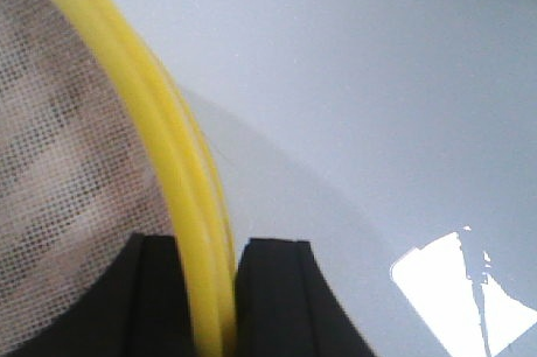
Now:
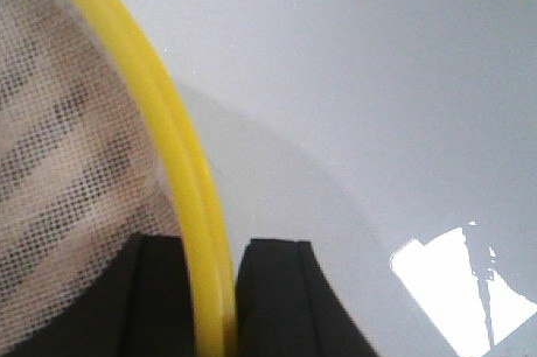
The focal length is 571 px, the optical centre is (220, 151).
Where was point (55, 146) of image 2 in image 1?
[53, 140]
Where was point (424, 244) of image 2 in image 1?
[420, 248]
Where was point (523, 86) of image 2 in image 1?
[510, 95]
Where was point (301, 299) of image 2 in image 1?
on the gripper
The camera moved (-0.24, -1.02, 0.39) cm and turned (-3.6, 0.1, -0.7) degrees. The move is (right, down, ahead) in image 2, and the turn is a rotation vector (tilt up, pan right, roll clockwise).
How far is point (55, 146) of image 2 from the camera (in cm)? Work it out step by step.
In image 1: (53, 140)
Lens distortion: small
Without the rotation = (53, 140) rotated by (3.6, -0.1, 0.7) degrees = (52, 102)
Shift in y = 102 - 146 = -44 px
Pixels from centre = 102 - 151 = -49 px
Depth = (focal length * move down - pixels from centre * move ahead) / shift = (571 * (-1.02) - (-49) * 0.39) / (-44) = (-582.42 - (-19.11)) / (-44) = -563.31 / (-44) = 12.8 cm
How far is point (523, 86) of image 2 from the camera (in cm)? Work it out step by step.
In image 1: (510, 95)
Lens distortion: small
Without the rotation = (510, 95) rotated by (3.6, -0.1, 0.7) degrees = (512, 62)
Shift in y = 62 - 86 = -24 px
Pixels from centre = 62 - 151 = -89 px
Depth = (focal length * move down - pixels from centre * move ahead) / shift = (571 * (-1.02) - (-89) * 0.39) / (-24) = (-582.42 - (-34.71)) / (-24) = -547.71 / (-24) = 22.8 cm
